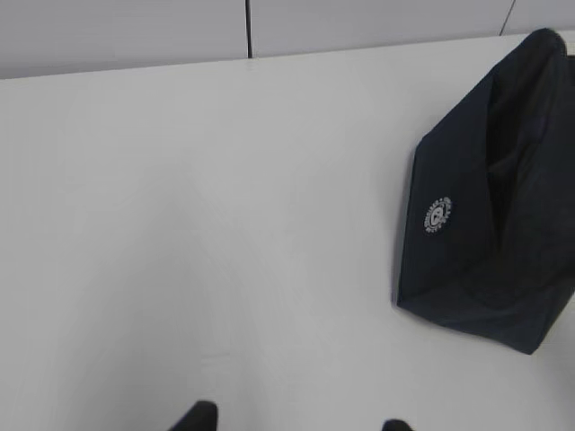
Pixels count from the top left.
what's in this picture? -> a dark fabric bag with a small round white logo sits at the right side of a plain white surface, with the dark tips of a gripper just showing at the bottom edge.
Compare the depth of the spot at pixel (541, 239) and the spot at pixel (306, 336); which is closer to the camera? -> The spot at pixel (541, 239)
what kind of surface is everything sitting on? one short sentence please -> it's a smooth, plain white tabletop.
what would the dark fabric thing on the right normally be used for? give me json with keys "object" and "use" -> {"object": "dark fabric bag", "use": "holding and carrying things"}
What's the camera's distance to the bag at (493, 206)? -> 30.5 cm
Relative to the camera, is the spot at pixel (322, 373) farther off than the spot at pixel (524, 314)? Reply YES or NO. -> YES
